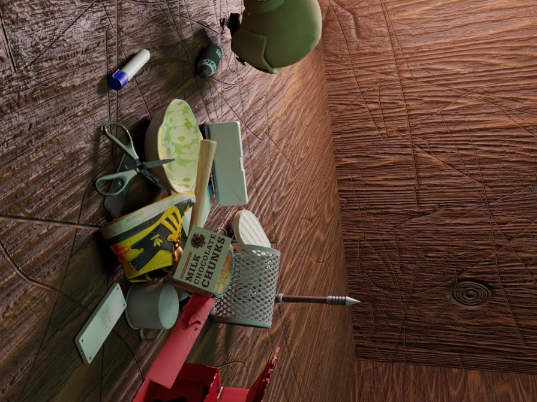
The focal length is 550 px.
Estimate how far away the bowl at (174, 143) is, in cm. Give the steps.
Edge pixels: (183, 100), (169, 190)
Real span parallel to the image plane ≈ 18.0 cm
Apparent span = sqrt((183 - 169)^2 + (190 - 100)^2) = 91 px
Distance from the camera = focal length * real span / apparent span = 550 * 18.0 / 91 = 108.8 cm
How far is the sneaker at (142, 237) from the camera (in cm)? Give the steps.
Edge pixels: (102, 236), (194, 196)
Real span parallel to the image plane ≈ 17.6 cm
Apparent span = sqrt((194 - 102)^2 + (236 - 196)^2) = 100 px
Distance from the camera = focal length * real span / apparent span = 550 * 17.6 / 100 = 96.8 cm
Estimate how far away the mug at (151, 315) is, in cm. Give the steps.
Edge pixels: (151, 283), (151, 341)
Real span parallel to the image plane ≈ 10.3 cm
Apparent span = 341 - 283 = 58 px
Distance from the camera = focal length * real span / apparent span = 550 * 10.3 / 58 = 97.7 cm
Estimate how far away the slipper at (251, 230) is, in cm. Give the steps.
Edge pixels: (242, 209), (261, 246)
Real span parallel to the image plane ≈ 11.5 cm
Apparent span = sqrt((261 - 242)^2 + (246 - 209)^2) = 42 px
Distance from the camera = focal length * real span / apparent span = 550 * 11.5 / 42 = 150.6 cm
